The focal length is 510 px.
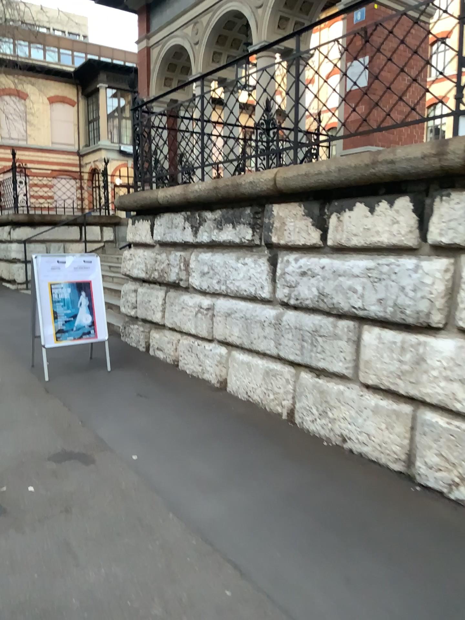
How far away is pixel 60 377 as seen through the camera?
498 centimetres

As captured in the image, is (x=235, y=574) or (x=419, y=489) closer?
(x=235, y=574)

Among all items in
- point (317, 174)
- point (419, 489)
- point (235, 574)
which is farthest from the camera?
point (317, 174)

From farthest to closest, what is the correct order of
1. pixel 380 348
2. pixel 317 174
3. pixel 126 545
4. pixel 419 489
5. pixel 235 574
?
pixel 317 174
pixel 380 348
pixel 419 489
pixel 126 545
pixel 235 574

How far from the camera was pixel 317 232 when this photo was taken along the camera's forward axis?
369cm

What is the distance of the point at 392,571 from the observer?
2211 mm

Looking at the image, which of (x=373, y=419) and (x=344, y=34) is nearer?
(x=373, y=419)

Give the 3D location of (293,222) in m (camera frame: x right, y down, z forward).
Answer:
(0.47, -0.61, 3.91)

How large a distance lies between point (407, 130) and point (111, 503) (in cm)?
272

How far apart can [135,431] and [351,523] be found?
5.59 ft

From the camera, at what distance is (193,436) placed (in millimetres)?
3594

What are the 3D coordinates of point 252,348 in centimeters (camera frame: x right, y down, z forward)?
(17, 38, 428)

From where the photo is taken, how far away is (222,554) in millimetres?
2326

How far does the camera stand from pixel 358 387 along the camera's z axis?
11.1 feet

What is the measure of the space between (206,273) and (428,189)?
2363mm

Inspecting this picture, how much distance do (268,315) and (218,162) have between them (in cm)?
156

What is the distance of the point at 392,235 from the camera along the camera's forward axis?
3.12 metres

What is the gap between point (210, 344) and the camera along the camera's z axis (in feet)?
15.7

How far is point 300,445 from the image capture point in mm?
3492

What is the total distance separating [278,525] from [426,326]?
4.49 ft

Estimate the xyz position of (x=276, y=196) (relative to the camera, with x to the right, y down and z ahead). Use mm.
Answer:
(350, -841, 4039)

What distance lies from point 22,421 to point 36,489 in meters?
1.08

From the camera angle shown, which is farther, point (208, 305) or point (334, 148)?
point (208, 305)
